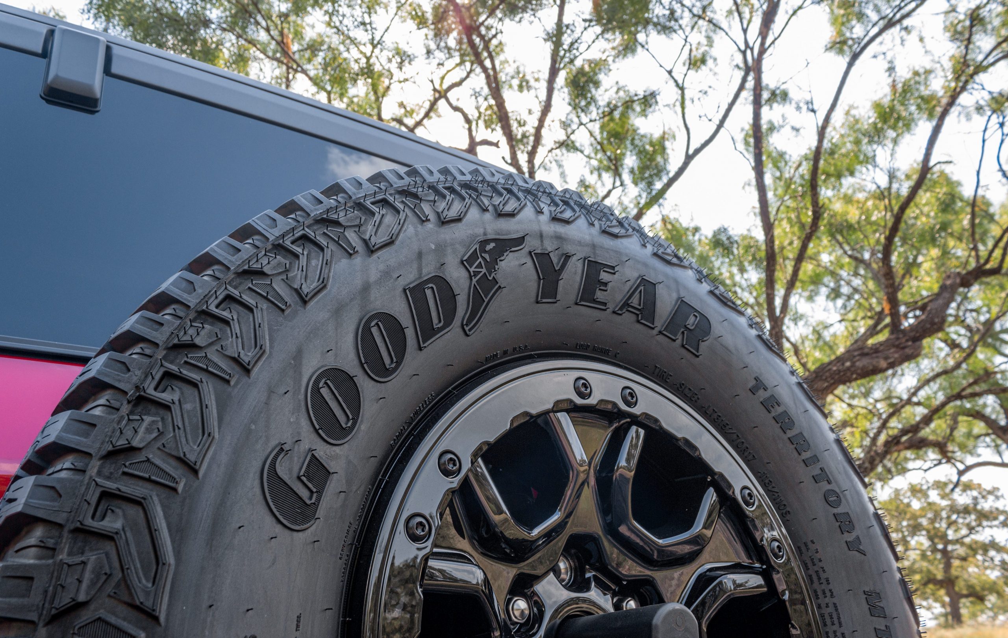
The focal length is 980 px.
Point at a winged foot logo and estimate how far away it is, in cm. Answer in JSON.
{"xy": [486, 275], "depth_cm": 93.3}
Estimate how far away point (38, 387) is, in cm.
103.7
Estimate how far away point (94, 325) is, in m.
1.189
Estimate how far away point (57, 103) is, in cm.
129.9
